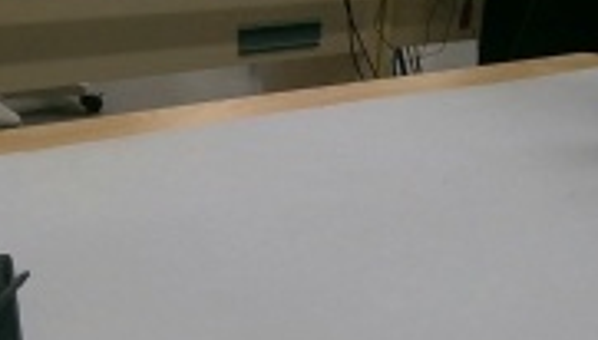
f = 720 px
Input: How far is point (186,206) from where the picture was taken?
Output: The camera is 14.4 in from point (186,206).
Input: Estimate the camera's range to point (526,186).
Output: Depth: 16.0 in.
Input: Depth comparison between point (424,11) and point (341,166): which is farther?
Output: Point (424,11), it's more distant.
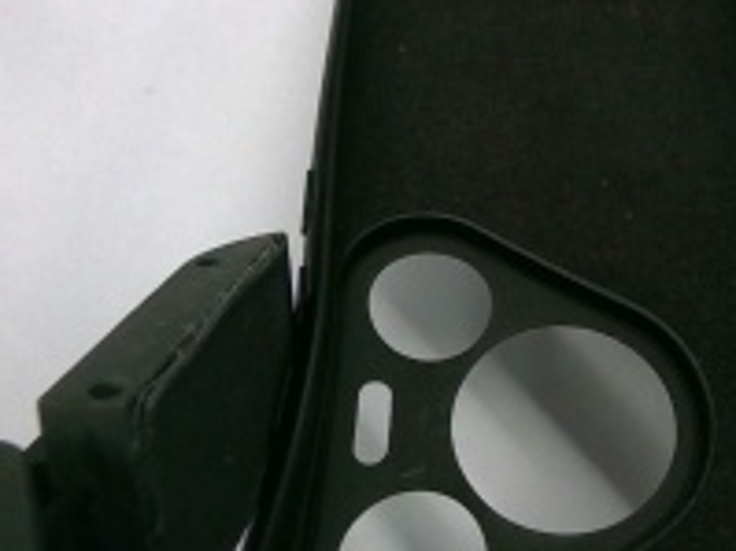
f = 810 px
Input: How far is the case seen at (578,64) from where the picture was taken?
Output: The camera is 5.8 in from the case seen at (578,64).
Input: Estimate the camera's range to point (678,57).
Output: Depth: 5.7 in.
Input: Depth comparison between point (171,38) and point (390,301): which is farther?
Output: Point (171,38), it's more distant.
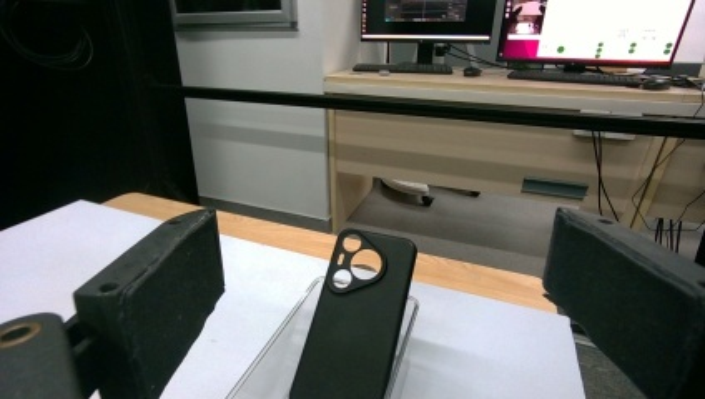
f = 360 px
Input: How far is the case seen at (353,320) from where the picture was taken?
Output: The camera is 12.2 in from the case seen at (353,320).
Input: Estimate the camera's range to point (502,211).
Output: Depth: 79.8 in.
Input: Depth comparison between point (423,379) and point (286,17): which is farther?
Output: Point (286,17), it's more distant.
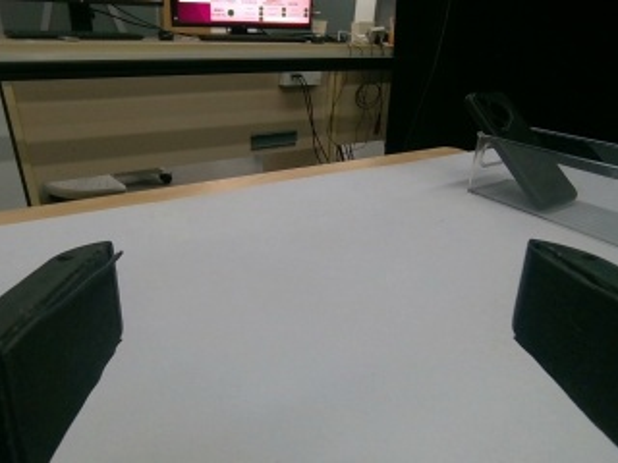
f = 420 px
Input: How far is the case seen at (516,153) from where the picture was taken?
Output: The camera is 19.0 in from the case seen at (516,153).
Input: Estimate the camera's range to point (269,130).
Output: Depth: 66.2 in.
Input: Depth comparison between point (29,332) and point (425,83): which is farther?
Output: Point (425,83), it's more distant.
